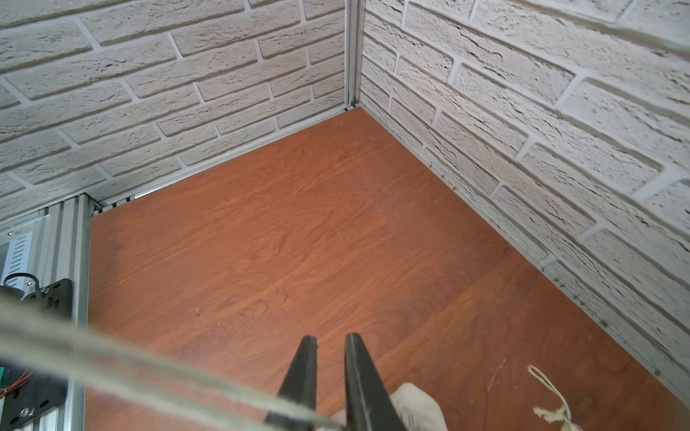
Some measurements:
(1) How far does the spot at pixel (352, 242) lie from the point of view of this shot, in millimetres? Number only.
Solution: 465
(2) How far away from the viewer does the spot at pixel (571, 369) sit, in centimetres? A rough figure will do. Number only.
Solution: 34
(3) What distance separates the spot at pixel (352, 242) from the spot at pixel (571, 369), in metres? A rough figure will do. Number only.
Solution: 0.36
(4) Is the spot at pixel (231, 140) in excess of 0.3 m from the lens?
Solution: yep
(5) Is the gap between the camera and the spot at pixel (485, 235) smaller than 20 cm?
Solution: nope
